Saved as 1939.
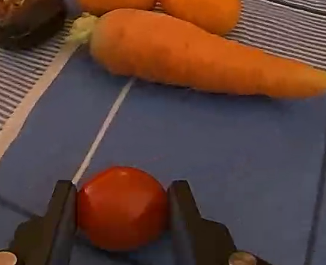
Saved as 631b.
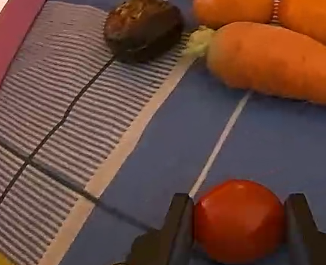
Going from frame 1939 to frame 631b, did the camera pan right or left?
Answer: left
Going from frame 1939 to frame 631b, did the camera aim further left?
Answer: yes
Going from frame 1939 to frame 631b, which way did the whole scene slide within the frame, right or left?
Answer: right
